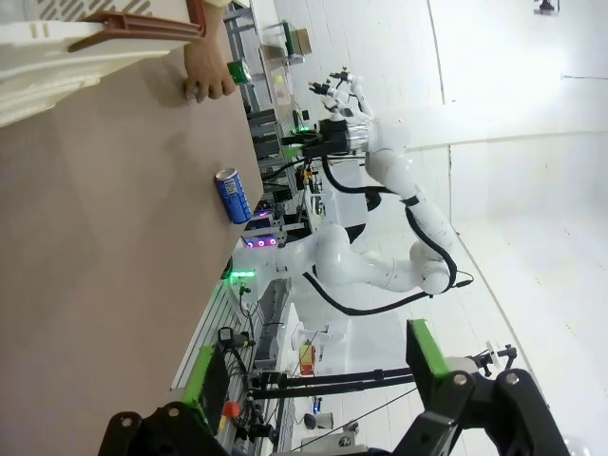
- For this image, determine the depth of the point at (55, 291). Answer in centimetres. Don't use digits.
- twenty-seven centimetres
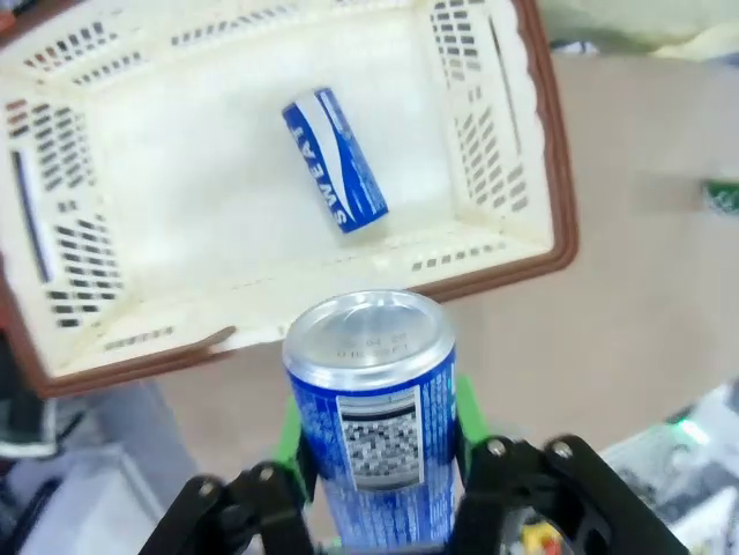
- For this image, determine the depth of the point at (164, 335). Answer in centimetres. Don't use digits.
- twenty-eight centimetres
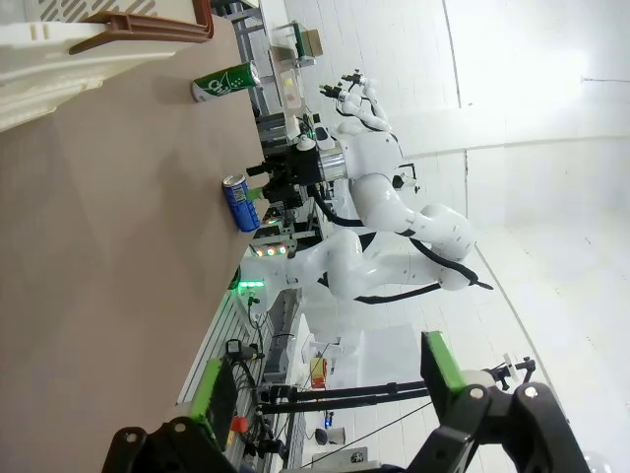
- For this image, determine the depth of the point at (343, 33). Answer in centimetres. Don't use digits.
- three hundred forty-three centimetres
